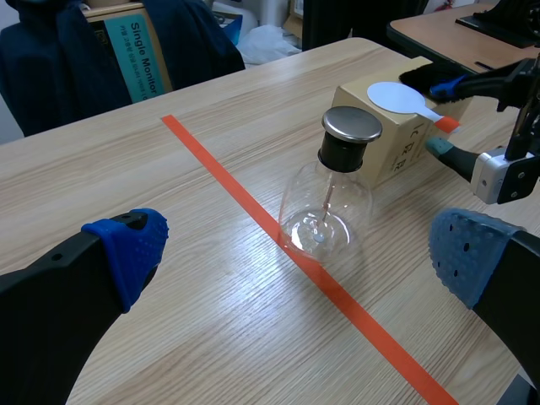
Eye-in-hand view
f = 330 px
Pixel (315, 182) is 3.5 inches above the tabletop.
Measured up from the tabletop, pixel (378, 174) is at 1.0 inches.
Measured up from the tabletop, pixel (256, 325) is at 0.0 inches.
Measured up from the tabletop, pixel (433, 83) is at 4.5 inches.
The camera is 12.2 inches above the tabletop.
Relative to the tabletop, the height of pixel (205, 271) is 0.0 inches.
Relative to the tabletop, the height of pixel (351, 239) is 1.0 inches.
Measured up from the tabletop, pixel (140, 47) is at 1.9 inches.
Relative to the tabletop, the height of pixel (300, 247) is 0.7 inches.
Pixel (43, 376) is 9.2 inches above the tabletop.
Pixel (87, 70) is 1.8 inches above the tabletop.
